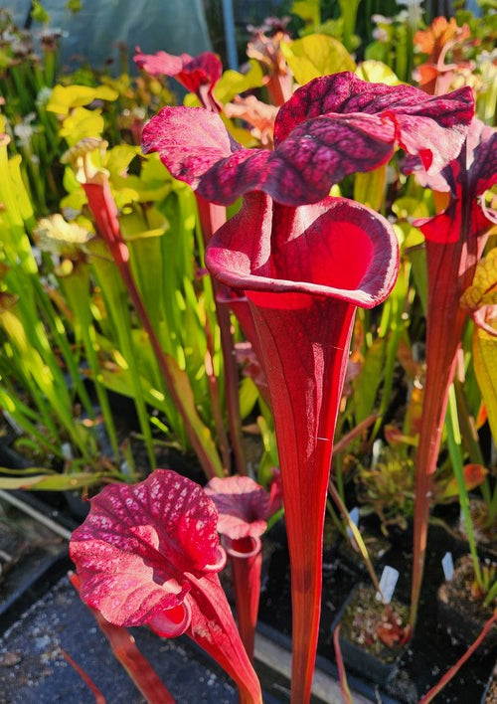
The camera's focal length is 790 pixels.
**Which object lies further away from the lens, the red stem at pixel (437, 378) or the surface at (417, 123)?**
The red stem at pixel (437, 378).

**From this vantage point, how far off is the surface at (308, 546)?**
~46.7 cm.

**How far does the surface at (326, 210) lie from the point of view of this shot?**
~40.9 cm.

**what depth is the surface at (170, 503) at**
~45.7 cm.

**Based on this photo, what's the distance between the surface at (417, 123) and the red stem at pixel (437, 378)?**
~26.5 cm.

**How far is the surface at (170, 503) to the surface at (308, 546)?**
~8.6 cm.

